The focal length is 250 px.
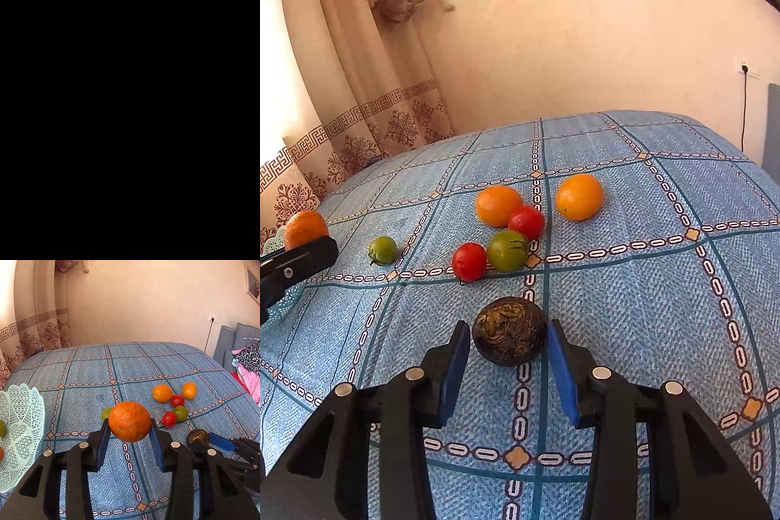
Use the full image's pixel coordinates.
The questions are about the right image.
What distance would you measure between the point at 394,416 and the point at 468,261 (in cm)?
12.2

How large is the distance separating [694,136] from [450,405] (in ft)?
1.35

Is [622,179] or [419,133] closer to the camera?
[622,179]

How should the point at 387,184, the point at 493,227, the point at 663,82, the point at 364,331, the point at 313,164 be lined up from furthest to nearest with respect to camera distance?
1. the point at 663,82
2. the point at 313,164
3. the point at 387,184
4. the point at 493,227
5. the point at 364,331

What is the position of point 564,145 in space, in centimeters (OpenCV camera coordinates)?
(6.2, -15.6, 30.9)

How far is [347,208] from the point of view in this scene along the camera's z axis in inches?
13.64

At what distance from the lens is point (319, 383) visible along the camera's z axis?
13.3cm

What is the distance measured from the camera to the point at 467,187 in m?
0.28

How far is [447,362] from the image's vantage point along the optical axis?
0.271 ft

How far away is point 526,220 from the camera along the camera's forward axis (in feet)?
0.60

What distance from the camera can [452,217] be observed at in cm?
24.7

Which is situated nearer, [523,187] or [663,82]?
[523,187]

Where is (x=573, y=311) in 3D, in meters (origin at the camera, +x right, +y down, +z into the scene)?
(0.032, 0.030, 0.144)

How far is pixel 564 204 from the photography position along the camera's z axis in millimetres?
188

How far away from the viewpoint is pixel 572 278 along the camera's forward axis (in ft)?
0.53

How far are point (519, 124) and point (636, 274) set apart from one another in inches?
16.65

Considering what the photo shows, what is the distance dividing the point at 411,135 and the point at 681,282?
0.88 metres
